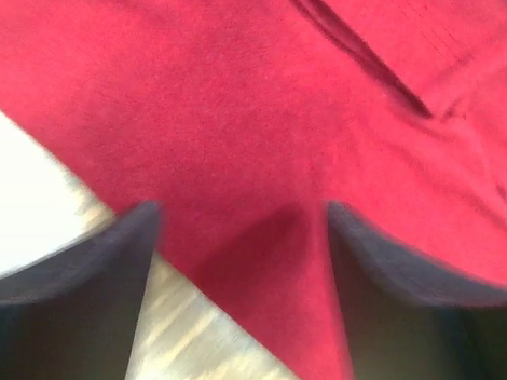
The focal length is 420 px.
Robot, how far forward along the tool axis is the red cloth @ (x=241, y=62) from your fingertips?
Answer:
5.3 cm along the approach axis.
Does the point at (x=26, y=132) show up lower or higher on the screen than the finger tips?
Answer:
In the photo, the point at (x=26, y=132) appears higher than the finger tips.
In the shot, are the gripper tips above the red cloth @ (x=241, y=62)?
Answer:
No.
